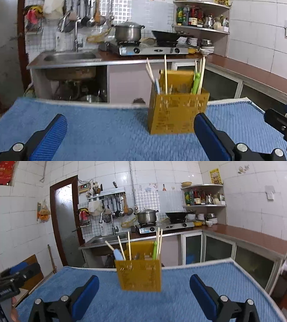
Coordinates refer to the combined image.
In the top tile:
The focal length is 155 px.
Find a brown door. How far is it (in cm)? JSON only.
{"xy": [4, 25], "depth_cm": 124.3}
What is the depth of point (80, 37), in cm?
152.0
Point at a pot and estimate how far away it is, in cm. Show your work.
Pixel: (129, 32)
Edges: (115, 32), (141, 32)
Size in pixels = 141 - 115 = 26 px
Real size ≈ 23.6 cm
Distance = focal length · real size / size in pixels = 155 · 23.6 / 26 = 140.7 cm
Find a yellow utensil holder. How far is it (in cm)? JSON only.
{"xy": [176, 112], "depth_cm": 38.5}
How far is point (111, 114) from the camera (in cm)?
49.2
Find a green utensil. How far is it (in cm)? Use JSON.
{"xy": [196, 83], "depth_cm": 42.5}
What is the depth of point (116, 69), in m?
1.240
